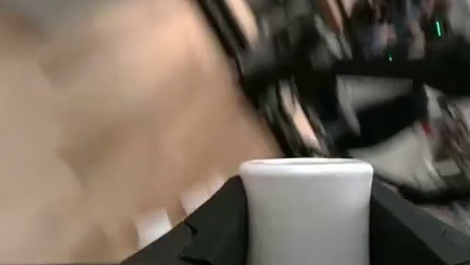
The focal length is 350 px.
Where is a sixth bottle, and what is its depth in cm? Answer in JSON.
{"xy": [307, 231], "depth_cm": 8.7}
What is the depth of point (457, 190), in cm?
68.7
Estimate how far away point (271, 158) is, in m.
0.69
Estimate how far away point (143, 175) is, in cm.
41.3
